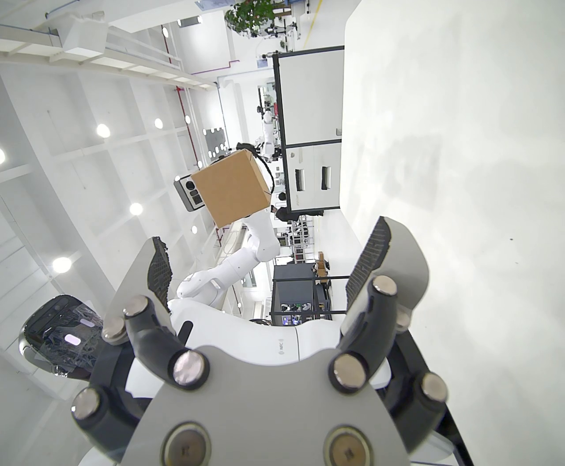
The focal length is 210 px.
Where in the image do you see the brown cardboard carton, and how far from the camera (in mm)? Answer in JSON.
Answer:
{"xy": [231, 193], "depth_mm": 278}

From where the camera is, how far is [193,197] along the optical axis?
41.4 centimetres

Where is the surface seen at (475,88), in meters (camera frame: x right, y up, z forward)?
(0.206, 0.141, 0.191)

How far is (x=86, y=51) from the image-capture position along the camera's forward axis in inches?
104.26

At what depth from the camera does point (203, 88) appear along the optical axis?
21.085 ft

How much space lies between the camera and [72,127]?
10.510ft

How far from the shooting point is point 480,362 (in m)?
0.206

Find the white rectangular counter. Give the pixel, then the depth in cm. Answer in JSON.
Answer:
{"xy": [463, 176], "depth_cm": 22.5}

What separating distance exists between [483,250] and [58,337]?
0.775 m

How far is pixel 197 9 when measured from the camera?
2.889 meters

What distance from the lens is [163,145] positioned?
5429 mm

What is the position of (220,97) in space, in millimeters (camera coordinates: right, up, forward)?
(-1613, 3988, 6360)

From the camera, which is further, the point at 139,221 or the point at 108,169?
the point at 139,221

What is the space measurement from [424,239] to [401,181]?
0.115 meters

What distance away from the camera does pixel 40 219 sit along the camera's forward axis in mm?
2743

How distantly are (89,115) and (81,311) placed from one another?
14.951 ft

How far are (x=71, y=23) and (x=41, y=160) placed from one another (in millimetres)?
1768

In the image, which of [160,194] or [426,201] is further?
[160,194]

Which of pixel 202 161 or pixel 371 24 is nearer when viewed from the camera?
pixel 371 24
